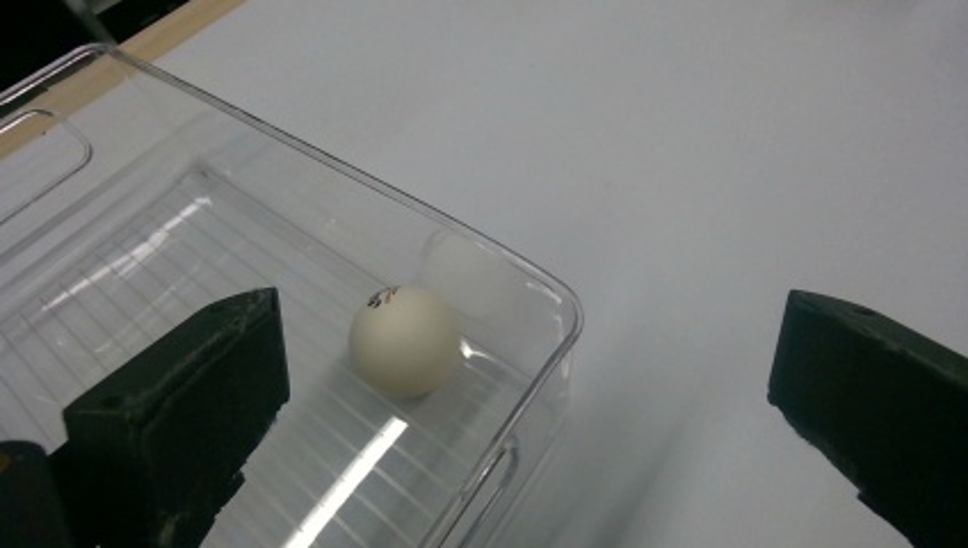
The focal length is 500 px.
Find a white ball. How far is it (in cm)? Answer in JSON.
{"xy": [405, 334], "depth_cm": 17.0}
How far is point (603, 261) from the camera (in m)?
0.230
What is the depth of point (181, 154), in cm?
30.4
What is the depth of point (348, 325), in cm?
22.5
